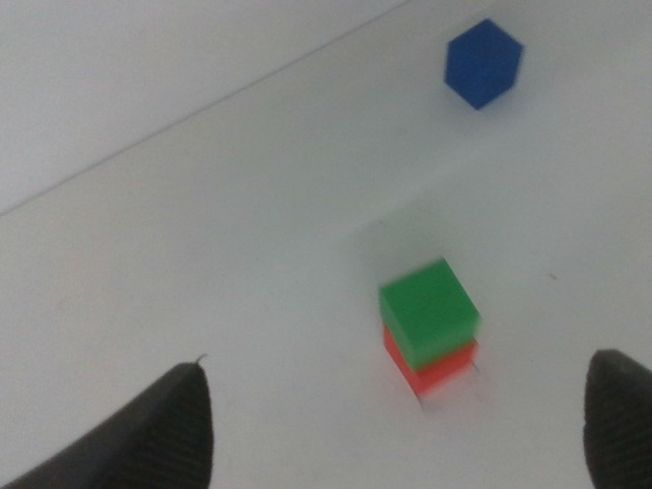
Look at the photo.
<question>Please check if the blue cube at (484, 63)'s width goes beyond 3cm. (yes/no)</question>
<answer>yes</answer>
